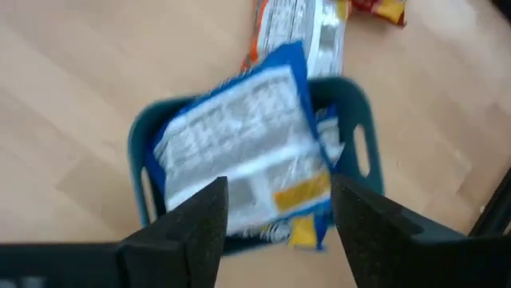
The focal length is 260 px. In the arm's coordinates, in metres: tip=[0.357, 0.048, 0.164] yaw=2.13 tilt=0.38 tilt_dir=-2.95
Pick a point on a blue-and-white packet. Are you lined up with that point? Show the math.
Blue-and-white packet: at (239, 144)
Spot straight below the gripper: (259, 173)
Error right in the image ≈ -0.012 m
Error up in the image ≈ 0.018 m
Image right, in the arm's axes = (cos(yaw), sin(yaw)) = (cos(2.13), sin(2.13)) = (-0.531, 0.848)
Image up, in the arm's axes = (-sin(yaw), cos(yaw)) = (-0.848, -0.531)
Move = error right × image right + error up × image up = -0.012 × (-0.531, 0.848) + 0.018 × (-0.848, -0.531) = (-0.009, -0.020) m
Target = tip + move = (0.357, 0.048) + (-0.009, -0.020) = (0.348, 0.028) m
Distance to move = √((-0.009)² + (-0.020)²) = 0.022 m
Lined up (within 0.02 m)? 0.022 ≥ 0.02, so no
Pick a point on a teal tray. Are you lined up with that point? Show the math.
Teal tray: at (137, 146)
Spot straight below the gripper: (259, 173)
Error right in the image ≈ -0.086 m
Error up in the image ≈ 0.016 m
Image right, in the arm's axes = (cos(yaw), sin(yaw)) = (cos(2.13), sin(2.13)) = (-0.531, 0.848)
Image up, in the arm's axes = (-sin(yaw), cos(yaw)) = (-0.848, -0.531)
Move = error right × image right + error up × image up = -0.086 × (-0.531, 0.848) + 0.016 × (-0.848, -0.531) = (0.032, -0.081) m
Target = tip + move = (0.357, 0.048) + (0.032, -0.081) = (0.389, -0.033) m
Distance to move = √(0.032² + (-0.081)²) = 0.087 m
Lined up (within 0.02 m)? 0.087 ≥ 0.02, so no
